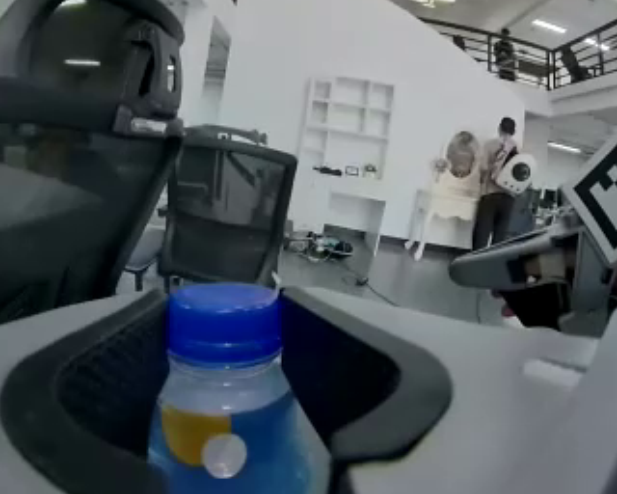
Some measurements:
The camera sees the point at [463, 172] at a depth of 3538 mm.
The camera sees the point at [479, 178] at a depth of 3548 mm.
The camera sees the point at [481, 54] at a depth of 4821 mm.
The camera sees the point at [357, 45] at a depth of 3059 mm.
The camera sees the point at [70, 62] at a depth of 196 mm.
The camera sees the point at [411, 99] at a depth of 3274 mm.
